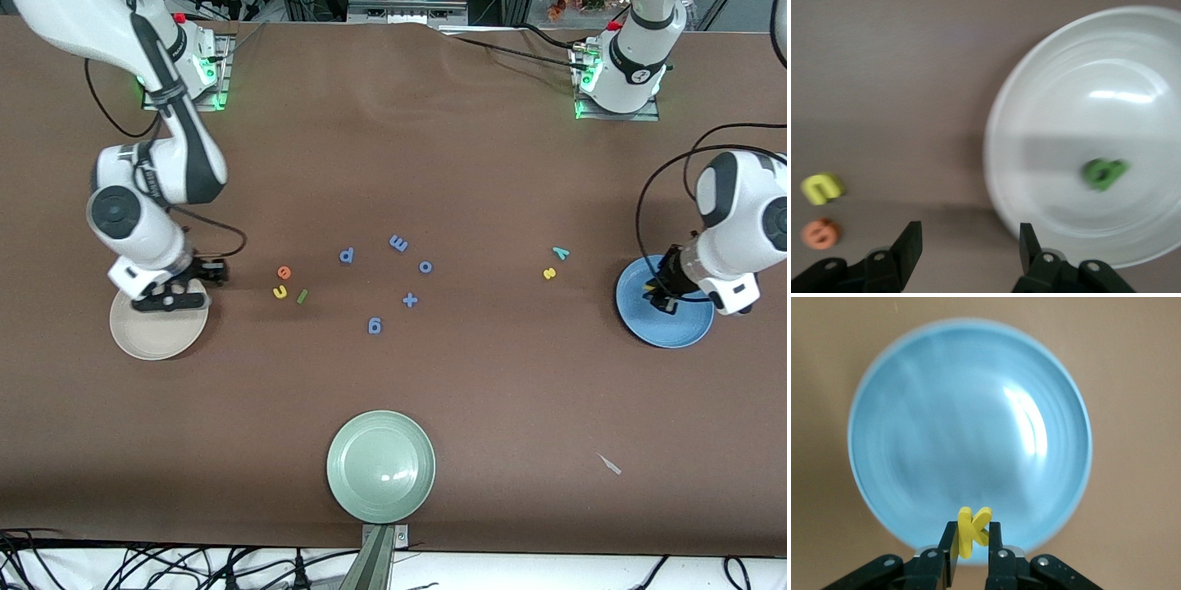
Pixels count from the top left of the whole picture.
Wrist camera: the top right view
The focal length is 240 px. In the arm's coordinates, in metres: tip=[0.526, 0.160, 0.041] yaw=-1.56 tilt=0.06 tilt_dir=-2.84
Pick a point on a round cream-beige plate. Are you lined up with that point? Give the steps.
Round cream-beige plate: at (1132, 68)
Where the gripper would land: (973, 206)
Offset right in the picture ≈ 0.126 m
Offset up in the picture ≈ 0.115 m
Picture right, in the arm's axes = (cos(yaw), sin(yaw)) = (cos(-1.56), sin(-1.56)) = (0.011, -1.000)
Picture up, in the arm's axes = (-sin(yaw), cos(yaw)) = (1.000, 0.011)
Move = offset right × picture right + offset up × picture up = 0.126 × (0.011, -1.000) + 0.115 × (1.000, 0.011) = (0.116, -0.125) m
New position = tip + move = (0.526, 0.160) + (0.116, -0.125) = (0.642, 0.035) m
Length of the move = √(0.116² + (-0.125)²) = 0.171 m
Lined up (within 0.02 m)? 0.171 ≥ 0.02, so no
